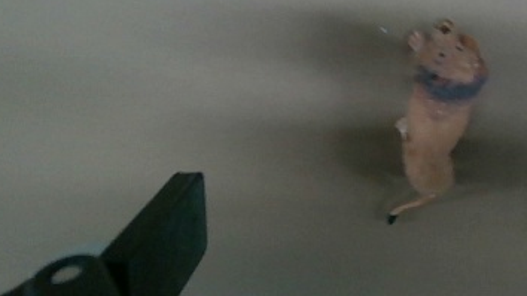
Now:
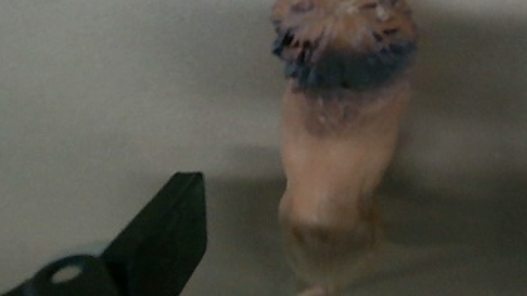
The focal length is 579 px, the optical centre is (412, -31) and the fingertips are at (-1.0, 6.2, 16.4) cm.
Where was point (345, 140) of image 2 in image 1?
[449, 123]
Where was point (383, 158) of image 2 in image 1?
[461, 132]
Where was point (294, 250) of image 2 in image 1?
[417, 176]
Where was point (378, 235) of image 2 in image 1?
[451, 174]
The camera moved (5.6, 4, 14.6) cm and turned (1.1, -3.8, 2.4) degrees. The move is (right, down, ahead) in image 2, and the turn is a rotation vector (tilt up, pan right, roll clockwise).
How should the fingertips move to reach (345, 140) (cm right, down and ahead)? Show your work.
Match in image 1: (449, 123)
Lens distortion: small
Corrected for the turn = (449, 123) rotated by (-1.1, 3.8, -2.4) degrees = (495, 134)
Shift in x = 495 - 345 = 150 px
Pixels from centre = 495 - 412 = 83 px
Depth = (focal length * move right - pixels from centre * move ahead) / shift = (579 * 5.6 - 83 * 14.6) / 150 = (3242.4 - 1211.8) / 150 = 2030.6 / 150 = 13.5 cm
Right of the camera = (x - centre x) * depth / focal length = (345 - 412) * 13.5 / 579 = -1.6 cm
Down from the camera = (y - centre y) * depth / focal length = (140 - (-31)) * 13.5 / 579 = 4.0 cm
Offset = (right, down, depth) - fingertips = (-1.6, 4.0, 13.5) - (-1.0, 6.2, 16.4) = (-0.6, -2.2, -2.9) cm
Is that point where the fingertips would close? no
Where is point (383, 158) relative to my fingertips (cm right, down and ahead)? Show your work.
Match in image 1: (461, 132)
Lens distortion: small
Corrected for the turn = (461, 132) rotated by (-1.1, 3.8, -2.4) degrees = (507, 142)
Shift in x = 507 - 383 = 124 px
Pixels from centre = 507 - 412 = 95 px
Depth = (focal length * move right - pixels from centre * move ahead) / shift = (579 * 5.6 - 95 * 14.6) / 124 = (3242.4 - 1387) / 124 = 1855.4 / 124 = 15.0 cm
Right of the camera = (x - centre x) * depth / focal length = (383 - 412) * 15.0 / 579 = -0.8 cm
Down from the camera = (y - centre y) * depth / focal length = (158 - (-31)) * 15.0 / 579 = 4.9 cm
Offset = (right, down, depth) - fingertips = (-0.8, 4.9, 15.0) - (-1.0, 6.2, 16.4) = (0.2, -1.3, -1.4) cm
Is that point where the fingertips would close? maybe
